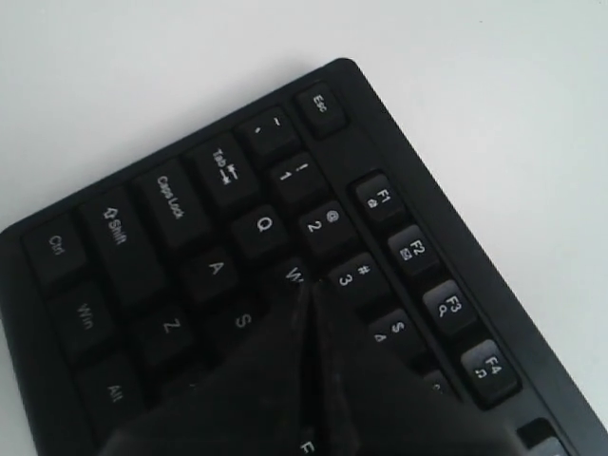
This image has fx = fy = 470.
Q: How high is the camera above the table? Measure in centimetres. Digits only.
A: 16.0
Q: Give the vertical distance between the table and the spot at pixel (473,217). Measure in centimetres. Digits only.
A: 0.0
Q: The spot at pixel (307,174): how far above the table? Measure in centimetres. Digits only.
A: 1.9
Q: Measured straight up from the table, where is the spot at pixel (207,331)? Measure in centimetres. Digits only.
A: 1.8
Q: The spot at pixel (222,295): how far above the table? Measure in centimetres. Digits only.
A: 1.8
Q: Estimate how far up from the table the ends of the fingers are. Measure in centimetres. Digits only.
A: 3.5
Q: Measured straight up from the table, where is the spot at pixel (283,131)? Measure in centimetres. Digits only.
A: 1.9
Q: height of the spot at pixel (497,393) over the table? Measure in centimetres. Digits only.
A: 2.1
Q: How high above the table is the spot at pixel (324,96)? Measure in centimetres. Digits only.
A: 1.9
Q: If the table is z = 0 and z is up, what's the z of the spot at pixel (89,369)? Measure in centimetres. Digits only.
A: 1.6
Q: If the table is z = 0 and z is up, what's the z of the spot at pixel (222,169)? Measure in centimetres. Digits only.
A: 1.8
